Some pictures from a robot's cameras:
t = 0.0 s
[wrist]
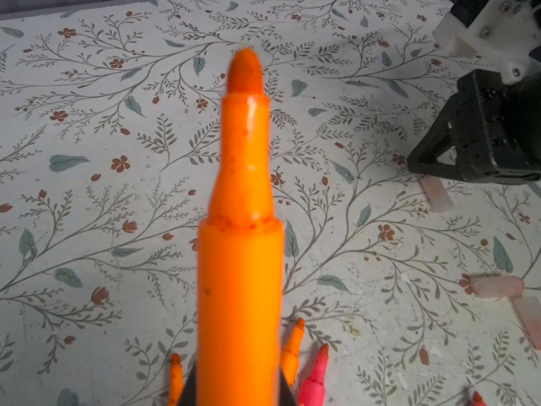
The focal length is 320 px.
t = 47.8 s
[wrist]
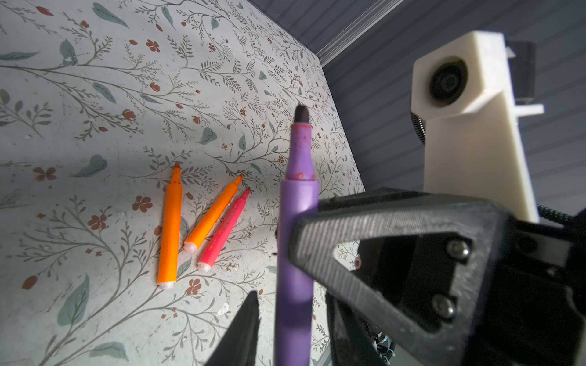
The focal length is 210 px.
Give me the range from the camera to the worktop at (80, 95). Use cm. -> 19.5 cm
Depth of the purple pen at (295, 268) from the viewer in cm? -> 7.5 cm
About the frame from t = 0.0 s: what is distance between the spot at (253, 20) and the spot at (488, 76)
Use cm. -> 30.0 cm
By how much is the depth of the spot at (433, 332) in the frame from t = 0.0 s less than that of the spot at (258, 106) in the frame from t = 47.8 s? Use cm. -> 13.7 cm
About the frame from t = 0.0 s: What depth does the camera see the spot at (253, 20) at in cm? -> 43.2 cm
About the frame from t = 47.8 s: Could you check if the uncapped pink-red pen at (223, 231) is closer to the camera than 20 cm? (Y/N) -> N
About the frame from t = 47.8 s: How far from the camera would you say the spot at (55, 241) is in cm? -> 15.6 cm
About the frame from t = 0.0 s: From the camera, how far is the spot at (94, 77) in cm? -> 31.8 cm
